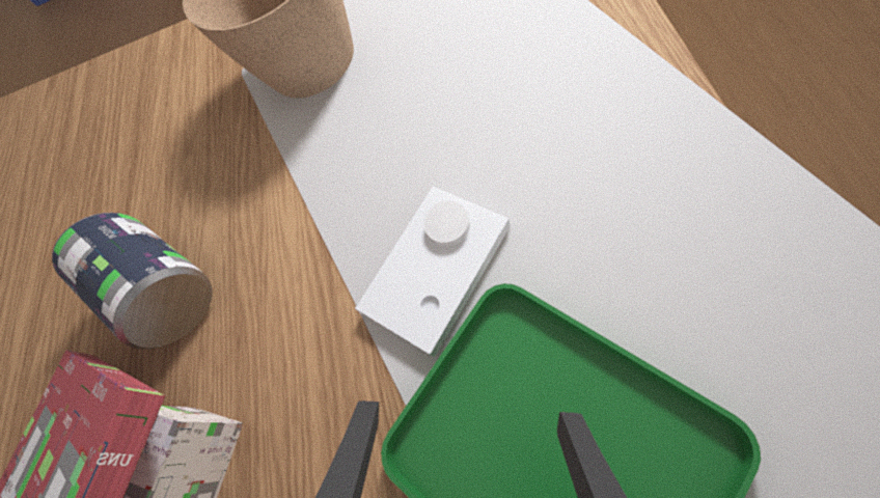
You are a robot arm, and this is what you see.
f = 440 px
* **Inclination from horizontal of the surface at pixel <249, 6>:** 79°
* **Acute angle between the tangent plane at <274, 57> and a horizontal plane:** 81°
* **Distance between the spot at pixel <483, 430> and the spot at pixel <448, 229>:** 6 in
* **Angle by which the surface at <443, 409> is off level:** 0°
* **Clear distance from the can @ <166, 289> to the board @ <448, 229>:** 5 in
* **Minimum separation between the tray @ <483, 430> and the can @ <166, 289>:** 8 in
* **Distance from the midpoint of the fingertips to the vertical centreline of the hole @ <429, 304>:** 4 in
